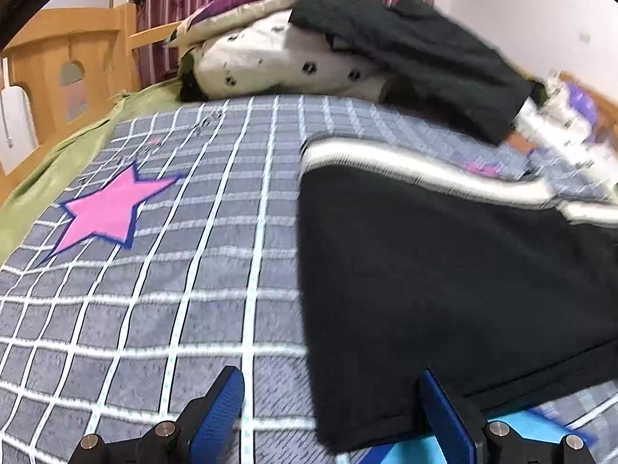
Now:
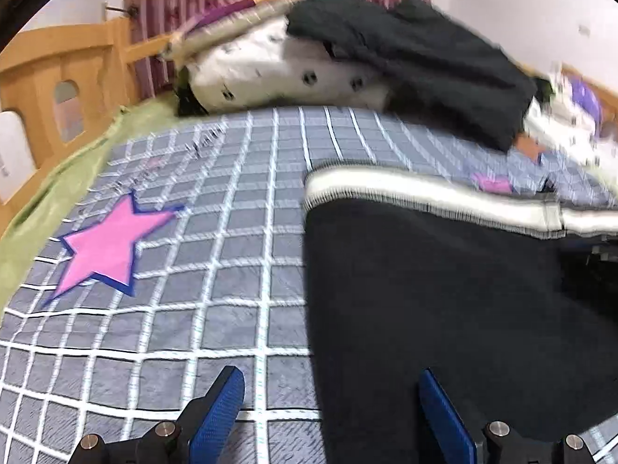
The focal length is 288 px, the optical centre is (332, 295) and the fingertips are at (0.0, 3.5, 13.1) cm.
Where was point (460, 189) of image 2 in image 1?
[448, 167]
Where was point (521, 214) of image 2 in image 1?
[509, 192]
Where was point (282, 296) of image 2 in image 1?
[275, 248]
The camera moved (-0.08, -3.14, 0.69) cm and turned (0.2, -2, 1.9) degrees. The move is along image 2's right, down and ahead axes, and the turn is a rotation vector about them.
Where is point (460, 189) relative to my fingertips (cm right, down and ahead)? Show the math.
In image 1: (448, 167)
Lens distortion: too large to triangulate
Depth ≈ 23.2 cm
Right of the camera ≈ 11.7 cm
Down from the camera ≈ -9.7 cm
Offset = (right, down, depth) − fingertips = (11.7, -9.7, 23.2) − (0.0, 3.5, 13.1) = (11.7, -13.2, 10.1) cm
Would the fingertips close on that exact spot? no
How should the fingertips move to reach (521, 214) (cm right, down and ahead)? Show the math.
In image 1: (509, 192)
Lens distortion: too large to triangulate
Depth ≈ 23.7 cm
Right of the camera ≈ 19.1 cm
Down from the camera ≈ -8.2 cm
Offset = (right, down, depth) − fingertips = (19.1, -8.2, 23.7) − (0.0, 3.5, 13.1) = (19.1, -11.7, 10.6) cm
Would the fingertips close on that exact spot? no
